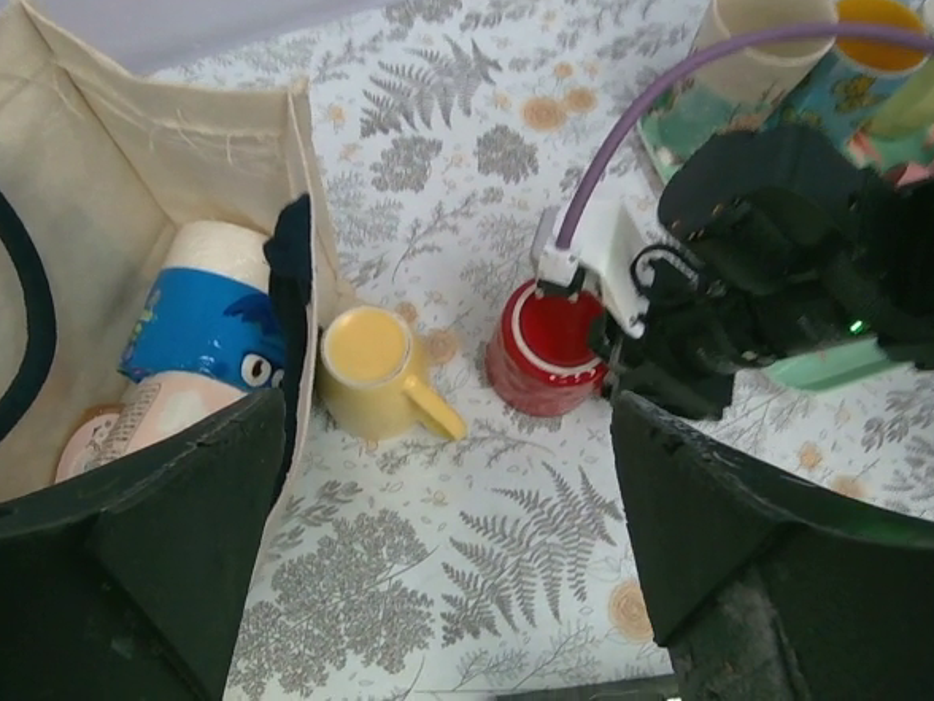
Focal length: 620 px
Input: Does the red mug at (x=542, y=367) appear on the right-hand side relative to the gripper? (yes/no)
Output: yes
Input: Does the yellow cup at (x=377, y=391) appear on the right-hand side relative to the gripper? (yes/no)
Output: no
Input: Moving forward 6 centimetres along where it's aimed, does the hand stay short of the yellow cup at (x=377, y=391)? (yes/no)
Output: yes
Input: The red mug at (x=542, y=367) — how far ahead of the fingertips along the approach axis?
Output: About 15.9 centimetres.
